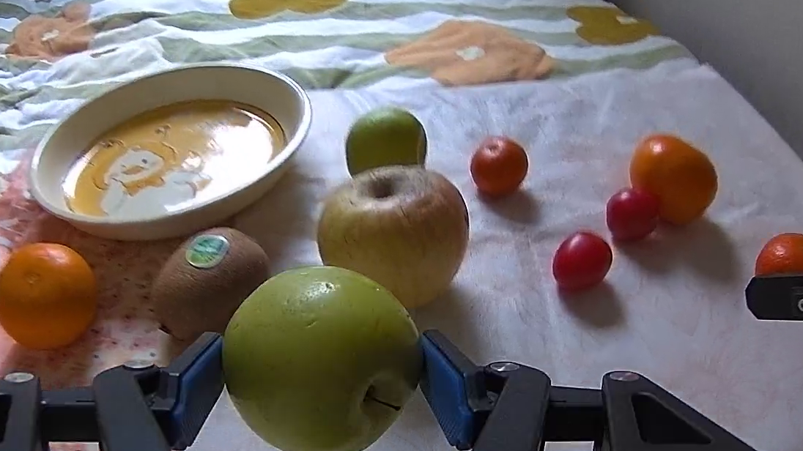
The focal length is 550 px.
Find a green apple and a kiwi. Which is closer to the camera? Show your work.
Green apple: pixel (323, 356), depth ≈ 12.2 cm
Kiwi: pixel (205, 280), depth ≈ 25.3 cm
Depths: 12.2 < 25.3
Closer: green apple
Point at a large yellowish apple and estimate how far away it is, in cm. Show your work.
Location: (396, 224)
Opposite edges: (334, 192), (461, 262)
Span in pixels = √((461 - 334)² + (262 - 192)²) = 145 px
Physical span ≈ 6.8 cm
Distance = focal length × physical span / span in pixels = 550 × 6.8 / 145 = 25.8 cm
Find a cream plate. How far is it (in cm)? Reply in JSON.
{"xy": [269, 99], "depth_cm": 40.7}
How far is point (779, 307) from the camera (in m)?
0.158
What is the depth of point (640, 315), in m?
0.252
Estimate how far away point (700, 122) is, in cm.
38.2
